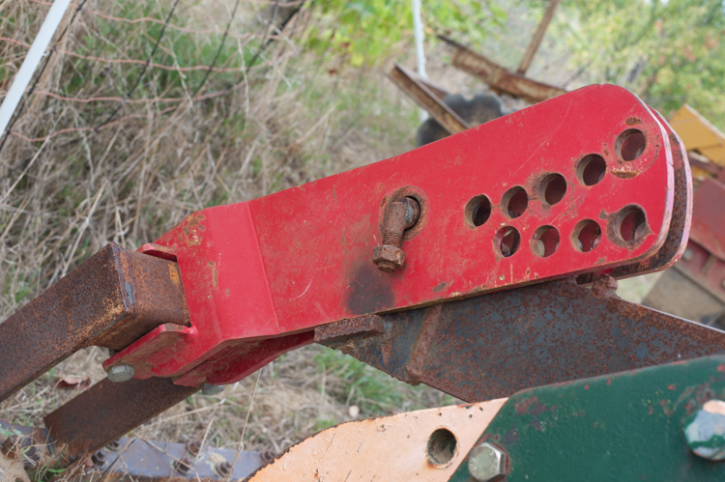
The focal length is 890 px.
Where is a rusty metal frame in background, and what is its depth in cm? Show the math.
Location: (500, 75)
Edges: (438, 37), (560, 95)
Size in pixels = sqrt((560 - 438)^2 + (95 - 37)^2) = 135 px
Physical size ≈ 38.0 cm
Distance from the camera = focal length * physical size / size in pixels = 890 * 38.0 / 135 = 250.5 cm
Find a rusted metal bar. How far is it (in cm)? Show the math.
Location: (111, 412)
Edges: (51, 434), (192, 387)
Size in pixels = sqrt((192 - 51)^2 + (434 - 387)^2) = 149 px
Physical size ≈ 16.6 cm
Distance from the camera = focal length * physical size / size in pixels = 890 * 16.6 / 149 = 99.2 cm
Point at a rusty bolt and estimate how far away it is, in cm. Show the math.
Location: (395, 234)
Edges: (382, 270), (409, 197)
Size in pixels = sqrt((409 - 382)^2 + (270 - 197)^2) = 78 px
Physical size ≈ 6.7 cm
Distance from the camera = focal length * physical size / size in pixels = 890 * 6.7 / 78 = 76.4 cm
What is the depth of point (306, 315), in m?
0.825
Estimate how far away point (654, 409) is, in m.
0.576
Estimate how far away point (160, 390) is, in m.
0.969
